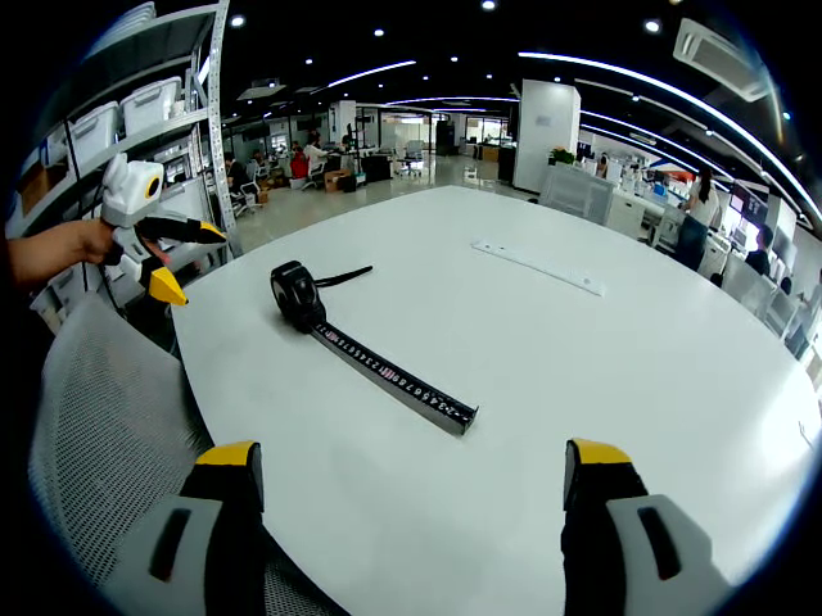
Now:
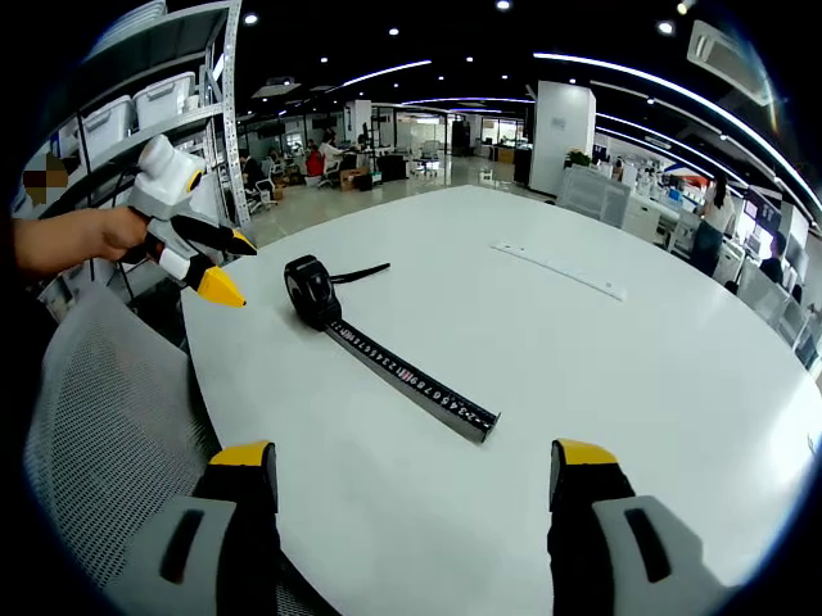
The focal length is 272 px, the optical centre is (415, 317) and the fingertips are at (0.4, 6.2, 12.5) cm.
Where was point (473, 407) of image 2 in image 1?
[452, 402]
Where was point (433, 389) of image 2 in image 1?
[414, 386]
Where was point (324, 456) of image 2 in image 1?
[312, 454]
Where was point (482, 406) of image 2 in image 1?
[460, 400]
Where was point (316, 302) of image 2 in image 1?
[301, 305]
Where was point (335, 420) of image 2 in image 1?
[322, 418]
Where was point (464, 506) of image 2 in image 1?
[449, 498]
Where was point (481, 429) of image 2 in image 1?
[460, 422]
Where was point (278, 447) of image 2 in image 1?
[263, 447]
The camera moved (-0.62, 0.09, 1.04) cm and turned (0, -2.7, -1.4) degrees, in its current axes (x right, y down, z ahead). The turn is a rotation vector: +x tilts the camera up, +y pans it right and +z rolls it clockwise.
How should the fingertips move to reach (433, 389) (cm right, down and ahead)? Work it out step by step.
In image 1: (414, 386)
Lens distortion: small
Without the rotation = (414, 386) rotated by (0, 2.7, 1.4) degrees = (425, 386)
Disparity in x = 425 - 433 = -8 px, too small to triangulate
Estimated depth ~ 25.8 cm
Right of the camera ~ 1.7 cm
Down from the camera ~ 7.0 cm
Offset = (right, down, depth) - fingertips = (1.7, 7.0, 25.8) - (0.4, 6.2, 12.5) = (1.3, 0.8, 13.3) cm
If I closed now, would that point be between the fingertips? no
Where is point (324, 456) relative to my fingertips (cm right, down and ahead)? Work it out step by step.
In image 1: (312, 454)
Lens distortion: too large to triangulate
Estimated depth ~ 20.9 cm
Right of the camera ~ -8.1 cm
Down from the camera ~ 12.3 cm
Offset = (right, down, depth) - fingertips = (-8.1, 12.3, 20.9) - (0.4, 6.2, 12.5) = (-8.5, 6.1, 8.4) cm
If I closed now, would that point be between the fingertips? no
